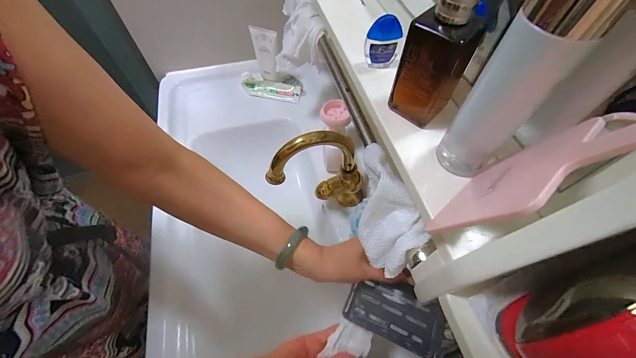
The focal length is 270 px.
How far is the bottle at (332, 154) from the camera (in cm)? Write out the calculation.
Edge pixels: (332, 99), (339, 171)
Physical span ≈ 16.4 cm
Apparent span = √((339 − 332)² + (171 − 99)²) = 72 px
Distance = focal length × physical span / apparent span = 270 × 16.4 / 72 = 61.5 cm
